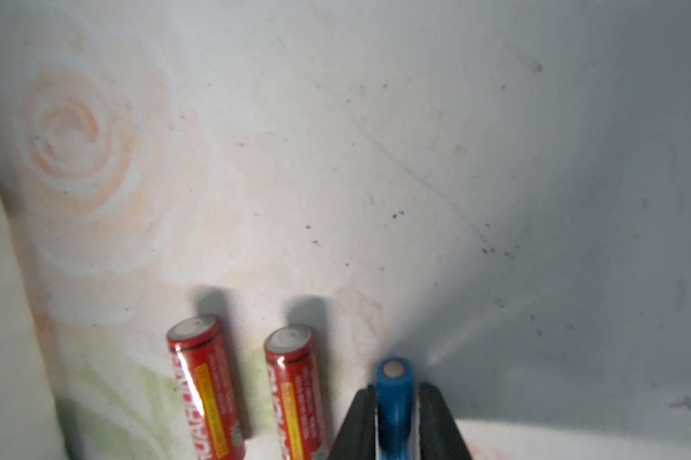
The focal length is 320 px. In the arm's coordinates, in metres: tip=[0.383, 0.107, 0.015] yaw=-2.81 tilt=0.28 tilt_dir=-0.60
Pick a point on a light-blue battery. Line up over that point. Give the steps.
Light-blue battery: pixel (396, 372)
Going straight down, the gripper lands at: (387, 396)
Offset right in the picture ≈ 0.002 m
Offset up in the picture ≈ 0.010 m
Picture right, in the arm's axes = (cos(yaw), sin(yaw)) = (cos(-2.81), sin(-2.81)) = (-0.946, -0.326)
Picture up, in the arm's axes = (-sin(yaw), cos(yaw)) = (0.326, -0.946)
Move = offset right * picture right + offset up * picture up = 0.002 * (-0.946, -0.326) + 0.010 * (0.326, -0.946) = (0.001, -0.010) m
New position = tip + move = (0.383, 0.107) + (0.001, -0.010) = (0.384, 0.097) m
Length of the move = sqrt(0.001^2 + (-0.010)^2) = 0.010 m
Lined up before the move (within 0.02 m)? 0.010 < 0.02, so yes
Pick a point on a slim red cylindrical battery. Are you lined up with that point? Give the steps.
Slim red cylindrical battery: pixel (195, 336)
Going straight down, the gripper lands at: (387, 396)
Offset right in the picture ≈ -0.054 m
Offset up in the picture ≈ 0.018 m
Picture right, in the arm's axes = (cos(yaw), sin(yaw)) = (cos(-2.81), sin(-2.81)) = (-0.946, -0.326)
Picture up, in the arm's axes = (-sin(yaw), cos(yaw)) = (0.326, -0.946)
Move = offset right * picture right + offset up * picture up = -0.054 * (-0.946, -0.326) + 0.018 * (0.326, -0.946) = (0.057, 0.001) m
New position = tip + move = (0.383, 0.107) + (0.057, 0.001) = (0.440, 0.108) m
Length of the move = sqrt(0.057^2 + 0.001^2) = 0.057 m
Lined up (within 0.02 m)? 0.057 >= 0.02, so no
